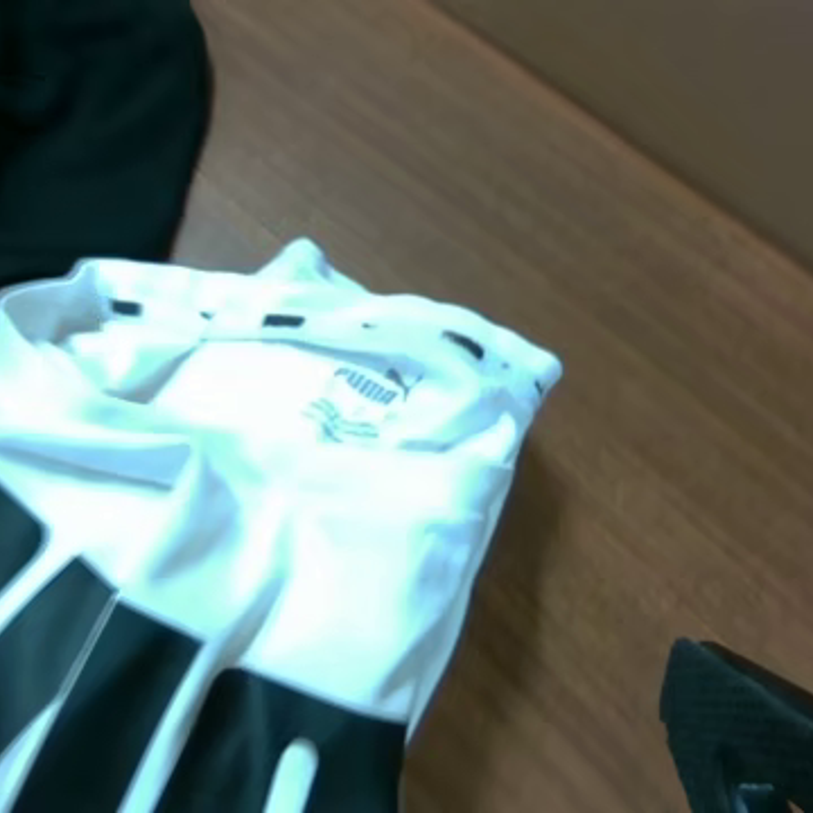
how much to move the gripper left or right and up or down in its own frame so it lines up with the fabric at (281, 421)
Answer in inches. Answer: Go 0.5 in left and 0.8 in down.
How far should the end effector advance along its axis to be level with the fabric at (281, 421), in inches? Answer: 4.6 in or so.
